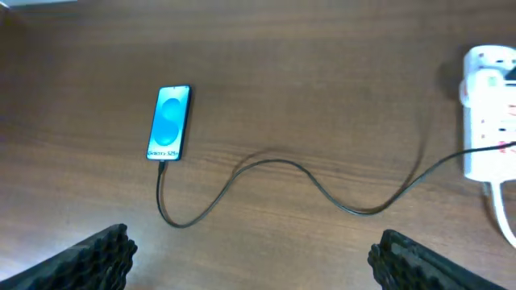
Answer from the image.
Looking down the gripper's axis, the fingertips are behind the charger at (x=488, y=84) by 28.8 centimetres.
